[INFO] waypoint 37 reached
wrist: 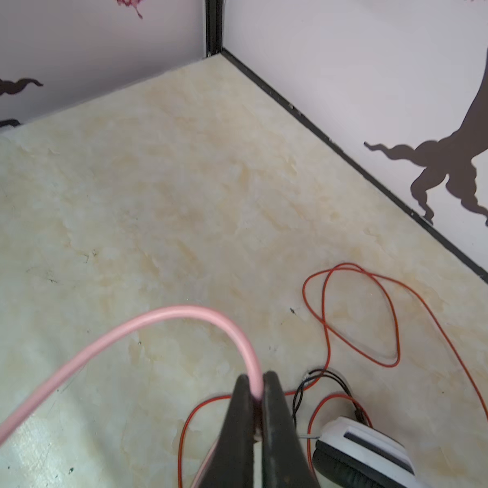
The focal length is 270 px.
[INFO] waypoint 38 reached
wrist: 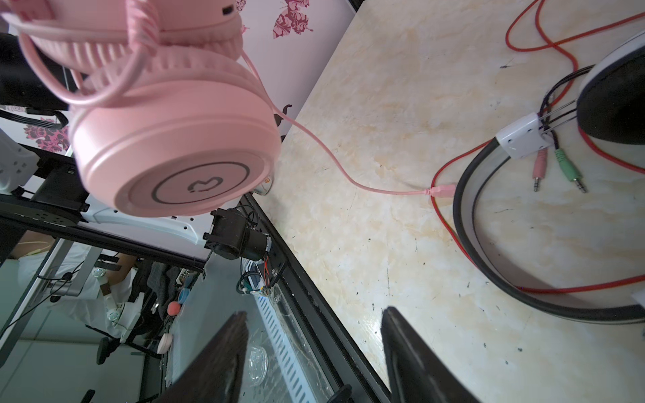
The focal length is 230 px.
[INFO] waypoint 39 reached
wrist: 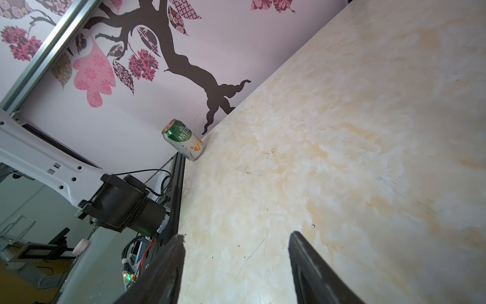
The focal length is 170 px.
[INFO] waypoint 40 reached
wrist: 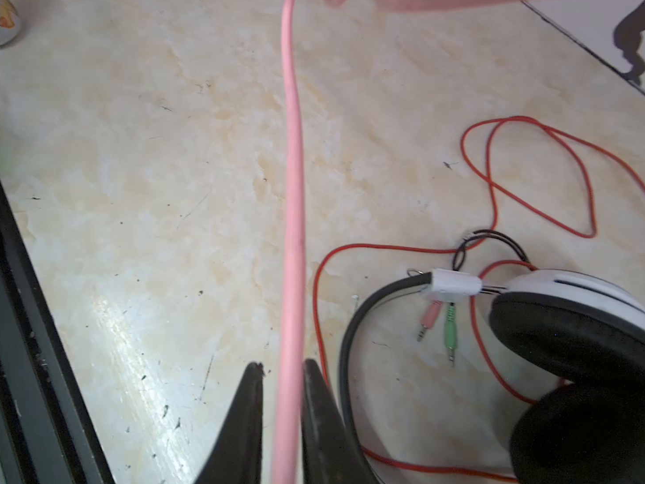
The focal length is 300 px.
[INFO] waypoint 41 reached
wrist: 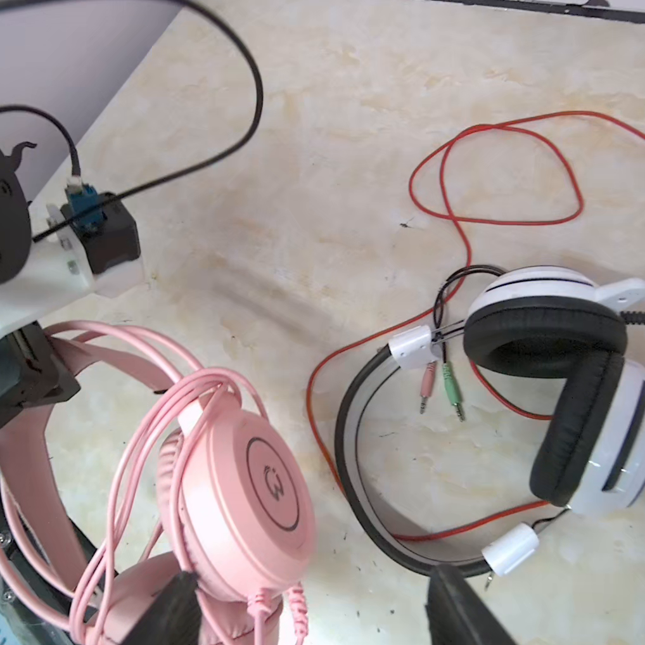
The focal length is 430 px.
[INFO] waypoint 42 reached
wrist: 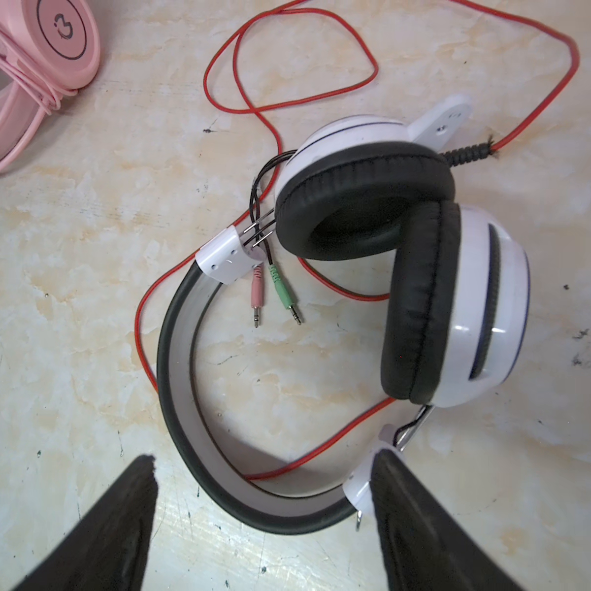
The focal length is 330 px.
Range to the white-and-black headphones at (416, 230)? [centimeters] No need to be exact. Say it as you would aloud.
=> Fifteen centimetres
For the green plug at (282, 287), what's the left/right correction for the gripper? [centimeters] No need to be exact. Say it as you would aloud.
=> Right two centimetres
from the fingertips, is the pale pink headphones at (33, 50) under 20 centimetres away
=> Nope
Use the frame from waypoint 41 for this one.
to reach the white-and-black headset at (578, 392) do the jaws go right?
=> Yep
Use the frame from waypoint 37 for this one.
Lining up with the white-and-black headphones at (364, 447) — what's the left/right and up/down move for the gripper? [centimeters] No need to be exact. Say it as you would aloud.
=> Right ten centimetres, down nineteen centimetres
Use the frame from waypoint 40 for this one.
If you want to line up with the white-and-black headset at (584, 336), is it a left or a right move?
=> Right
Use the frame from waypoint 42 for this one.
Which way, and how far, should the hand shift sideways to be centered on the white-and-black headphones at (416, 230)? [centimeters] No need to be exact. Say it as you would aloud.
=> Right seven centimetres
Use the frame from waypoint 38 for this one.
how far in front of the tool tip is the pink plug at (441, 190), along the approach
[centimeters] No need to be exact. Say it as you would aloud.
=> Twenty-one centimetres
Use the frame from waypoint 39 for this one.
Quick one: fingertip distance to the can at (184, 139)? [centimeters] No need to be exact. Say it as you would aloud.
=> Forty centimetres
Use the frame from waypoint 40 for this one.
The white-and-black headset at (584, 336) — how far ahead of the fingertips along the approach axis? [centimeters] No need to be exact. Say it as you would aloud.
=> Seven centimetres
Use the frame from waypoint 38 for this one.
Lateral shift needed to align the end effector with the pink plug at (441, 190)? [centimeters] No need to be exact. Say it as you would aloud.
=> Right eighteen centimetres
